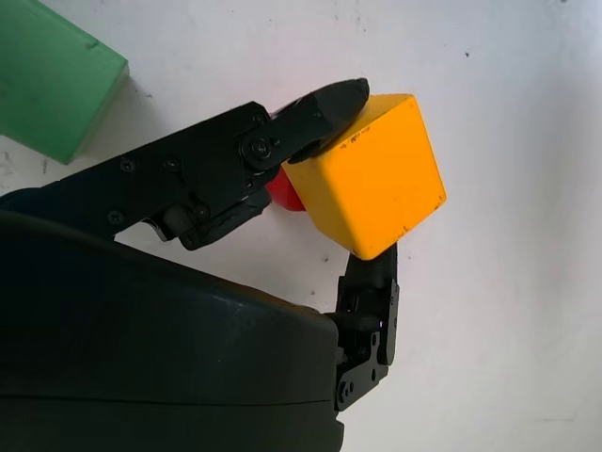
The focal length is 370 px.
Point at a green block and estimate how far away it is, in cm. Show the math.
Pixel: (52, 79)
Edge pixels: (7, 136), (72, 23)
Span in the image = sqrt((72 - 7)^2 + (136 - 23)^2) = 130 px
Actual span: about 4.7 cm
Depth = focal length * actual span / span in the image = 370 * 4.7 / 130 = 13.4 cm
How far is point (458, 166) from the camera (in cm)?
28.0
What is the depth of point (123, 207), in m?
0.073
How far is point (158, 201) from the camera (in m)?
0.077
